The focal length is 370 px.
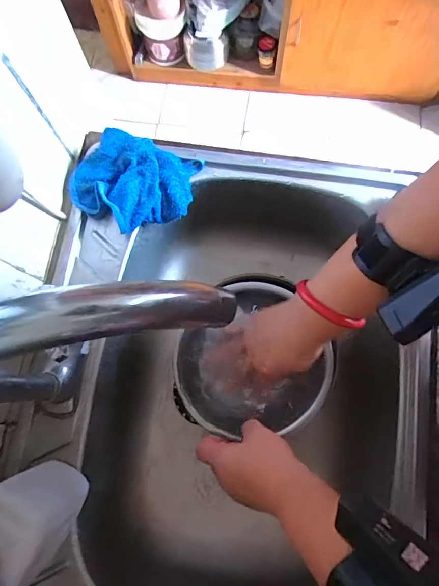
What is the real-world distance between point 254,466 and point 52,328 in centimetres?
26.4

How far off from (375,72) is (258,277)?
105.8 cm

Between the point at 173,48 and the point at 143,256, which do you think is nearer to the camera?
the point at 143,256

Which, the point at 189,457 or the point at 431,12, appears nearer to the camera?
the point at 189,457

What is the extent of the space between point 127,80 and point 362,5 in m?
0.734

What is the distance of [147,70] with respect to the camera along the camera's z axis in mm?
1215

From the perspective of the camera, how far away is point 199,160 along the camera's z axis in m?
0.444

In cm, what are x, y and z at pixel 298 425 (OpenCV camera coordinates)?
(8.9, 14.9, 42.1)

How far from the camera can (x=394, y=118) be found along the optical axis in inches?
48.98

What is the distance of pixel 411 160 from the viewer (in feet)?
4.220

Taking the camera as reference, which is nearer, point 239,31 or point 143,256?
point 143,256

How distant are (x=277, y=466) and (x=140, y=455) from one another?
0.784 feet

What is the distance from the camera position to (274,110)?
1319 millimetres

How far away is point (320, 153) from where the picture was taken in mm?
1361

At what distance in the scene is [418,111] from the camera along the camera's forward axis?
1.229 meters

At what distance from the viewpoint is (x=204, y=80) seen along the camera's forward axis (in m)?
1.239

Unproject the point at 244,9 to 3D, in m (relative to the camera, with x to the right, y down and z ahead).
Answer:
(0.071, -0.816, 1.076)

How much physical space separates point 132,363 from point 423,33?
45.26 inches

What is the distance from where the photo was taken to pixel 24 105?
115.3 centimetres

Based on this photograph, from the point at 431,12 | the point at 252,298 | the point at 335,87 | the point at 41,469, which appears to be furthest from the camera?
the point at 335,87

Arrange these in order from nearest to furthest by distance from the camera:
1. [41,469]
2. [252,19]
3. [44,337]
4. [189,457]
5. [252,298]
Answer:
[44,337]
[41,469]
[252,298]
[189,457]
[252,19]

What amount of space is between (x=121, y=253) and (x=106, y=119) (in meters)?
0.943

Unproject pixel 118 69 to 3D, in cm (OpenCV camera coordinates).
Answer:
(-33.9, -75.5, 126.1)
